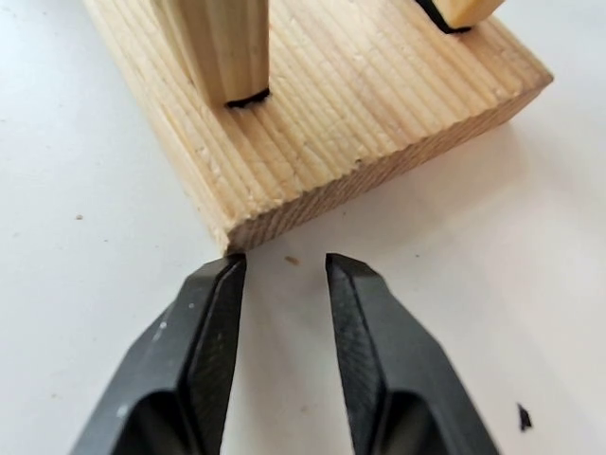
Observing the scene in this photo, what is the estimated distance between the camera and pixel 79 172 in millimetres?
105

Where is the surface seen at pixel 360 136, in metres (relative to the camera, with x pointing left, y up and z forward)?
(-0.022, 0.037, 0.098)

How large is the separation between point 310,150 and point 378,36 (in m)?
0.06

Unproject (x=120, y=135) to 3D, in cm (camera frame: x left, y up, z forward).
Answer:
(6.7, 4.3, 11.2)

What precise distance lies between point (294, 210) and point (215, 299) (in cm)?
4.1

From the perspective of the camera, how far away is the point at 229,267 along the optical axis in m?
0.09

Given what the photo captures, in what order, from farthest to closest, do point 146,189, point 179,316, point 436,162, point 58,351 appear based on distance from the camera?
point 436,162 > point 146,189 > point 58,351 > point 179,316

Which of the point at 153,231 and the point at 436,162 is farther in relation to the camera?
the point at 436,162

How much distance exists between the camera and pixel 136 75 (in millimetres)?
99

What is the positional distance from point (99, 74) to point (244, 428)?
0.480ft

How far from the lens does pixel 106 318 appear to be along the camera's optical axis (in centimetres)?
9.1

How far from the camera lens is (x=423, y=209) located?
0.397 feet

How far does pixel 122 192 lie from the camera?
105mm

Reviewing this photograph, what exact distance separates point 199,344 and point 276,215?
45mm

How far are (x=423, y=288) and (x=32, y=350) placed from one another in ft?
0.43

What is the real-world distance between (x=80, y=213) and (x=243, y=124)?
0.212 ft

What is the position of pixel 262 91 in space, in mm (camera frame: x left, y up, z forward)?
(11, 51, 96)

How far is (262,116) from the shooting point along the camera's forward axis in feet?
0.31

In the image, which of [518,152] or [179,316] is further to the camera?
[518,152]

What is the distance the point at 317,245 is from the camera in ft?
0.36

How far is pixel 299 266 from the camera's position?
0.343 feet

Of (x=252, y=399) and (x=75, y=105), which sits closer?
(x=252, y=399)

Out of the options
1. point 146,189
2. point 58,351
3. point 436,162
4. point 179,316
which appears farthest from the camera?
point 436,162
